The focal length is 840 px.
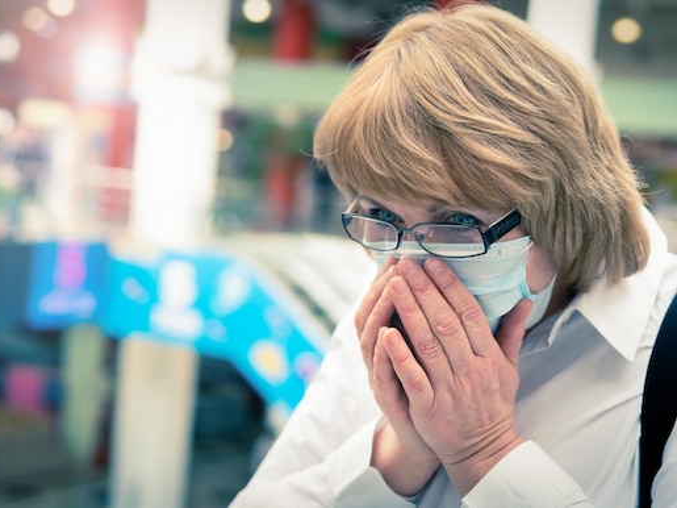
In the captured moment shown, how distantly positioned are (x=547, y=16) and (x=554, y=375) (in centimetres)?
201

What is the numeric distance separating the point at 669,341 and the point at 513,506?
0.95 ft

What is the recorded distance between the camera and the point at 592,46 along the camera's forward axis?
13.9 ft

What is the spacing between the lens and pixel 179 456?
33.9ft

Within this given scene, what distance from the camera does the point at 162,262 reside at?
8071 mm

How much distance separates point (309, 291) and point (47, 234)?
2884 millimetres

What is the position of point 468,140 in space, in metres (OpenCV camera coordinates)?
(0.16, -0.14, 1.06)

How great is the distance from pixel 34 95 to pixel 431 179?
40.7 ft

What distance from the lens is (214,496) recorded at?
42.7 feet

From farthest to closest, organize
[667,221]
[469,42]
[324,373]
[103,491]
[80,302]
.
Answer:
[103,491], [80,302], [667,221], [324,373], [469,42]

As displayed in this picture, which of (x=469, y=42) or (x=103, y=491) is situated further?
(x=103, y=491)

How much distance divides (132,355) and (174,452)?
128 cm

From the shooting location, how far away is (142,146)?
8.62m

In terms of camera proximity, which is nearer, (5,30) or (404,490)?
(404,490)

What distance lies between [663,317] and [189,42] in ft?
22.6

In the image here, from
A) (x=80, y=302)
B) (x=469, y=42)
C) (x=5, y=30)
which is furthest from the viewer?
(x=5, y=30)

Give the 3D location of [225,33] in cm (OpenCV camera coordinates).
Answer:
(-110, -215, 821)

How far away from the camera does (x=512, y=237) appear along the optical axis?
1126mm

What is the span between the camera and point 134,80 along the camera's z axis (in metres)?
8.15

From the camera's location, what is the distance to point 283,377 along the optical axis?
23.7ft

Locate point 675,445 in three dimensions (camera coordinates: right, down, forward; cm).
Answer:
(41, 24, 102)

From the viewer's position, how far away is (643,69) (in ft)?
26.5

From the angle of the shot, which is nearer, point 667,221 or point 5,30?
point 667,221
